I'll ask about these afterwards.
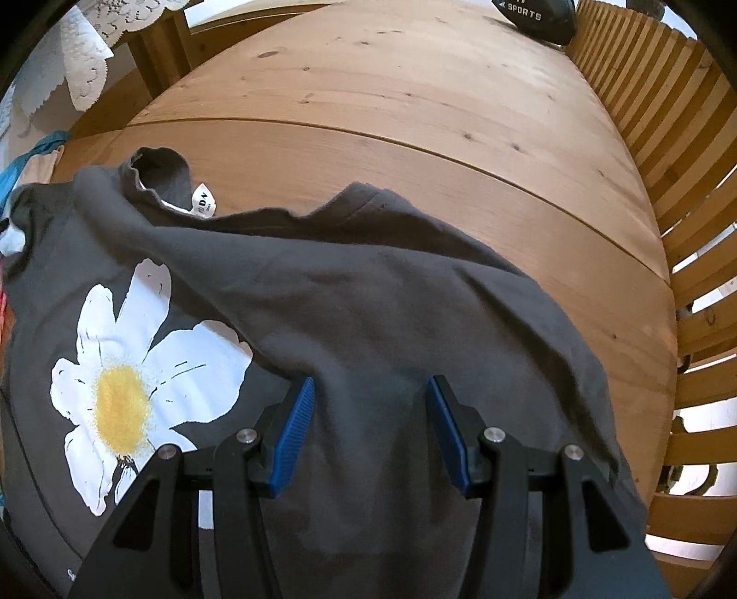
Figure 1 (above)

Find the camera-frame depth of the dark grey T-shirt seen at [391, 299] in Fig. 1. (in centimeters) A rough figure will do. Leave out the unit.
12
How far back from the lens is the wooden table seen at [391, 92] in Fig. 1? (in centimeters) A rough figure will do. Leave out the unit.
21
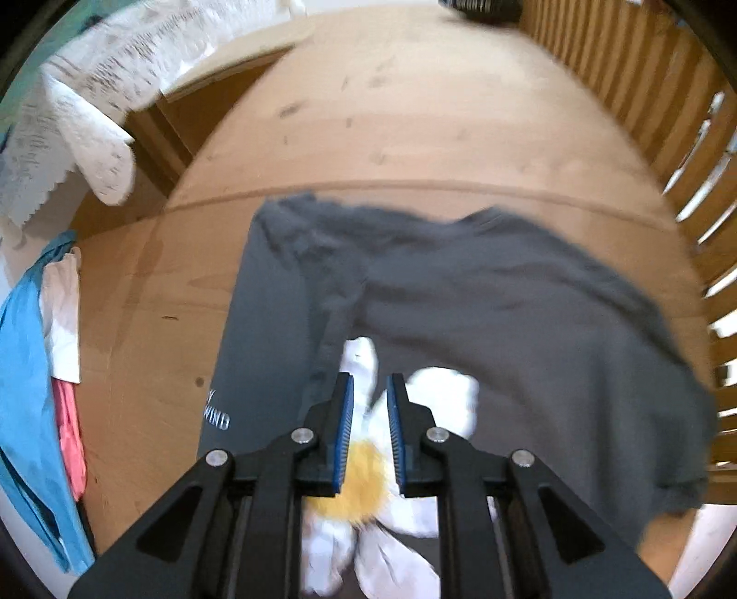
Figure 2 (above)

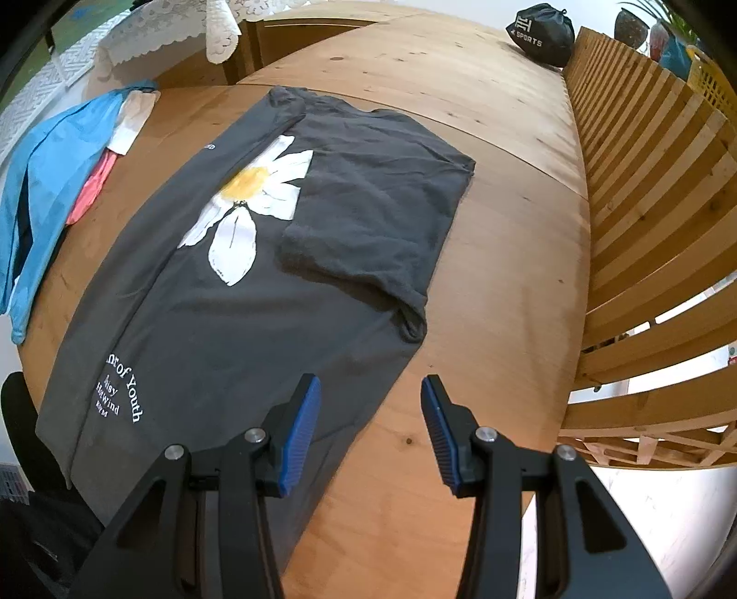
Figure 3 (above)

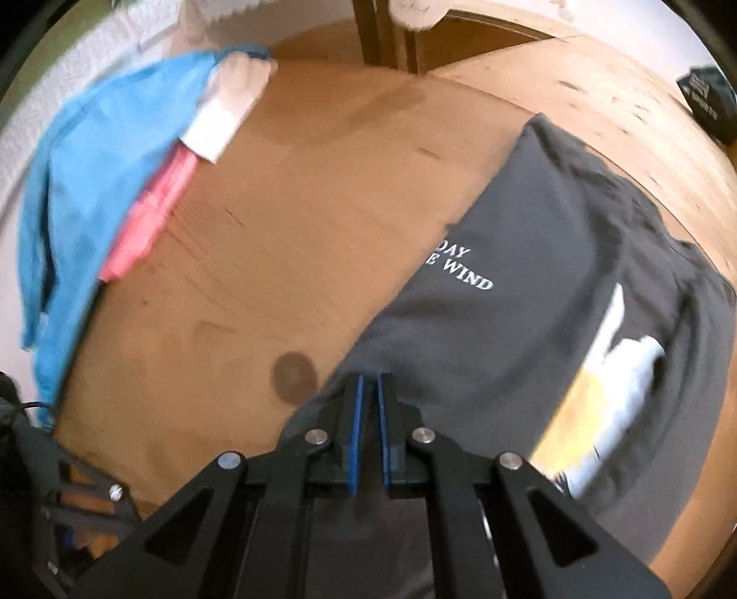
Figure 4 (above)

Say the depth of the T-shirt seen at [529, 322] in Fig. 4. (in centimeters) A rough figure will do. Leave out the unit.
12
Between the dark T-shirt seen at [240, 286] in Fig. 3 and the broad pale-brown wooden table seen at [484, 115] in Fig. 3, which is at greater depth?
broad pale-brown wooden table
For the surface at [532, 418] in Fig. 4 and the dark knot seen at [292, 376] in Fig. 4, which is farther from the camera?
dark knot seen at [292, 376] in Fig. 4
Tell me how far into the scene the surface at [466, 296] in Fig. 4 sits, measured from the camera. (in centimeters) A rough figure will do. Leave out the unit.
13
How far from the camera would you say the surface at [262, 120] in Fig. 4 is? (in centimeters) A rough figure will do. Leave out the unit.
25
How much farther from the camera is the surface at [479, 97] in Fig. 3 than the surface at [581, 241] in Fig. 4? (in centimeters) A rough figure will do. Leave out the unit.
27
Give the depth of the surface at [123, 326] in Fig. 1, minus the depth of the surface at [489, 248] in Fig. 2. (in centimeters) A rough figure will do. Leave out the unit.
-7
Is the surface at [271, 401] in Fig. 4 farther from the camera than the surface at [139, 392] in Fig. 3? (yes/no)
No.
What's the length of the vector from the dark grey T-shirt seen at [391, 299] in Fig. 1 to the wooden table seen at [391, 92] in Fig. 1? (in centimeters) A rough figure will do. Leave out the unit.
22
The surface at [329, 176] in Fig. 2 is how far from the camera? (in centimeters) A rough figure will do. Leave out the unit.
25
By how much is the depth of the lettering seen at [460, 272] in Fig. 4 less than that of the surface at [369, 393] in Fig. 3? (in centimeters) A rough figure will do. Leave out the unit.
9
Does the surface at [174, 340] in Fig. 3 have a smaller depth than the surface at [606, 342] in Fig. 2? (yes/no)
No.
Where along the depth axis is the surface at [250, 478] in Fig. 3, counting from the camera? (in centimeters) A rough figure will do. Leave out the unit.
6
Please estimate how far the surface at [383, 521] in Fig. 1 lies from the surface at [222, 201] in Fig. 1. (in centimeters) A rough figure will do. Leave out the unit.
21
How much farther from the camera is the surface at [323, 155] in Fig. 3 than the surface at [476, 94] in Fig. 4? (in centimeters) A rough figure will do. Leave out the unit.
8
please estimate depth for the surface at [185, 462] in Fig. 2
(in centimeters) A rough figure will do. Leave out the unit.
18
